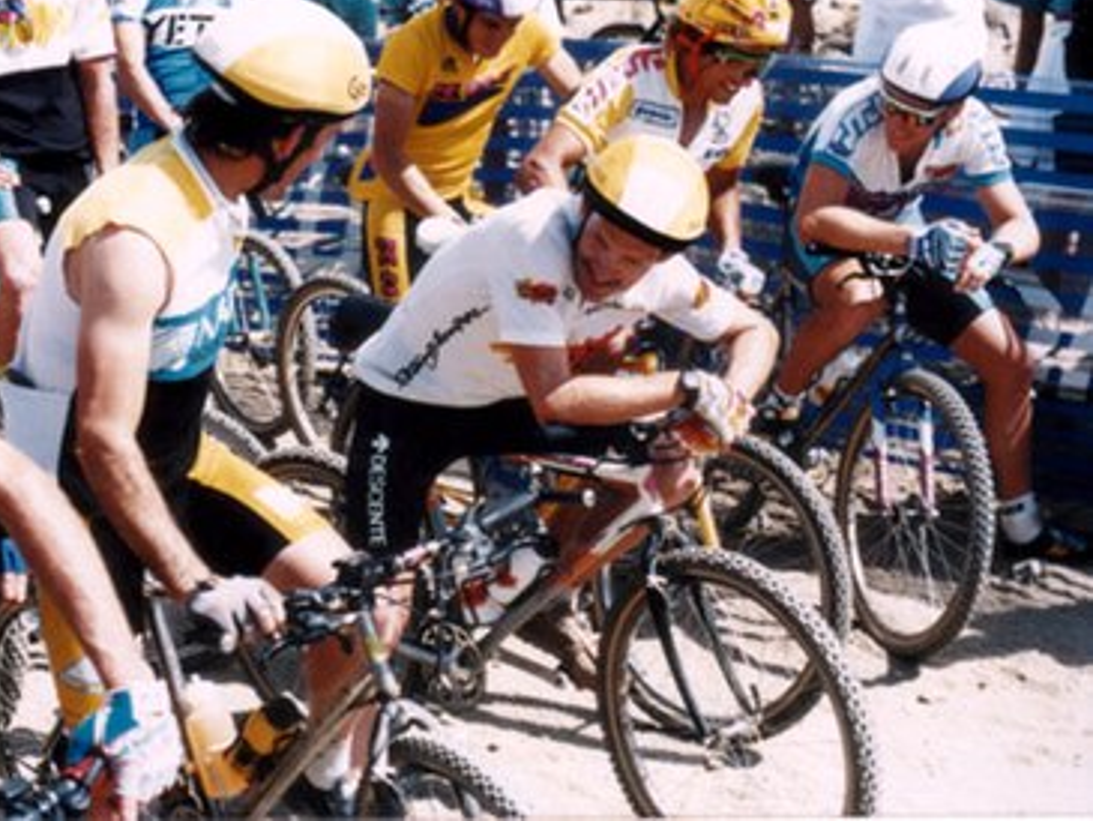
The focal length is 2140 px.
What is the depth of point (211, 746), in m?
4.72
